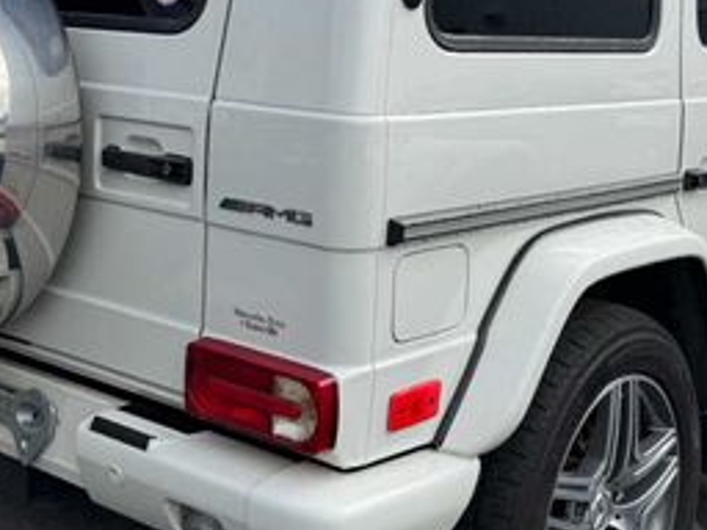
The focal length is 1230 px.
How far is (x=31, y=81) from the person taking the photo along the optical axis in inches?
91.8

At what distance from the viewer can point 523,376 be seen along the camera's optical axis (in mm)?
2394

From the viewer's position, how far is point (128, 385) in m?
2.53

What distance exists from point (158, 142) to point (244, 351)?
448 millimetres

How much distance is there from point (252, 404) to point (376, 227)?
0.40 m

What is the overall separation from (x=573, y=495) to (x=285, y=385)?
86 cm

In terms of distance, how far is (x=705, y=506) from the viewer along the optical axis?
395 centimetres

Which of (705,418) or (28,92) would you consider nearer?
(28,92)

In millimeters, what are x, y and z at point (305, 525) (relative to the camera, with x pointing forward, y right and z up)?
(2132, -82, -437)

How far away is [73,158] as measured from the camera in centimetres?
243

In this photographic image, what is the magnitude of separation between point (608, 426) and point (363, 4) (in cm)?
121

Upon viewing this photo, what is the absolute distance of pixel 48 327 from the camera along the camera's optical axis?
8.66 feet

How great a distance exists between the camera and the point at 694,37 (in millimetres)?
2938

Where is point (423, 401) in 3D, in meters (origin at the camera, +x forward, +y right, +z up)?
(2.33, 0.13, -0.25)

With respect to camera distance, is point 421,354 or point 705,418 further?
point 705,418

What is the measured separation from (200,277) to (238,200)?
0.63 ft

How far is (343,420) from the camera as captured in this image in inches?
85.7

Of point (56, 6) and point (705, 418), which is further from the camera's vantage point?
point (705, 418)

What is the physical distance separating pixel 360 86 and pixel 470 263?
0.47 metres

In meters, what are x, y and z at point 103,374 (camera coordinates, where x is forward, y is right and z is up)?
(2.57, -0.52, -0.22)

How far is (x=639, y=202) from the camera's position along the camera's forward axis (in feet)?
9.32
